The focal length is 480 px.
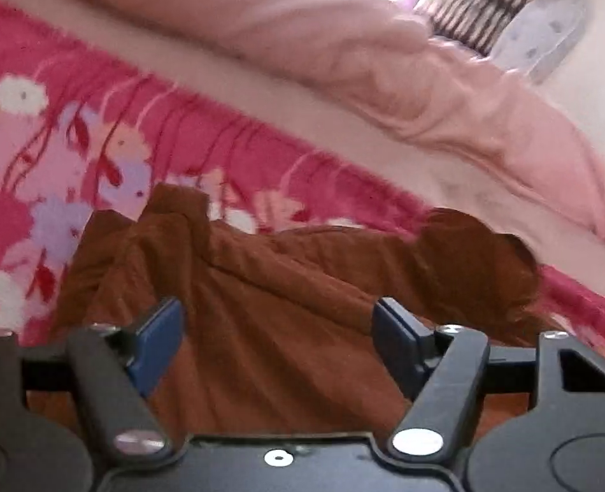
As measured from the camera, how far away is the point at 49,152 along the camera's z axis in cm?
30.0

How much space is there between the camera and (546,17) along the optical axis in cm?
203.6

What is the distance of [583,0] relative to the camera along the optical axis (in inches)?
78.65

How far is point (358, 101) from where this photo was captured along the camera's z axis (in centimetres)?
70.5

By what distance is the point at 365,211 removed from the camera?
0.48 m

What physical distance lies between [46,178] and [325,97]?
497mm

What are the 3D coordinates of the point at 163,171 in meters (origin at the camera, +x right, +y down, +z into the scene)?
(-0.107, -0.056, 0.356)

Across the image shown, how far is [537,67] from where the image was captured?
7.008ft

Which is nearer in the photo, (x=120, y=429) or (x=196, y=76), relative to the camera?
(x=120, y=429)

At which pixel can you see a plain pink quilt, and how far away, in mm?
(334, 29), 635 mm

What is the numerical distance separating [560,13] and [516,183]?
6.086 ft

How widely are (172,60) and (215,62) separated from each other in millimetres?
77

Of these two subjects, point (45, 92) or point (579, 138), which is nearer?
point (45, 92)

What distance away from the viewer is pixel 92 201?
296 mm

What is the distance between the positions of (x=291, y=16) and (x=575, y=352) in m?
0.62

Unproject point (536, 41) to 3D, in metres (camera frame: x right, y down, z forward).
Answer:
(1.224, -1.017, 2.089)

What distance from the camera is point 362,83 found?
0.69 m

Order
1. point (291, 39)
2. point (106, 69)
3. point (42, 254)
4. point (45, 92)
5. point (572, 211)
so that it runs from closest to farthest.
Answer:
point (42, 254), point (45, 92), point (106, 69), point (291, 39), point (572, 211)

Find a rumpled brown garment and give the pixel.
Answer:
[270, 285]
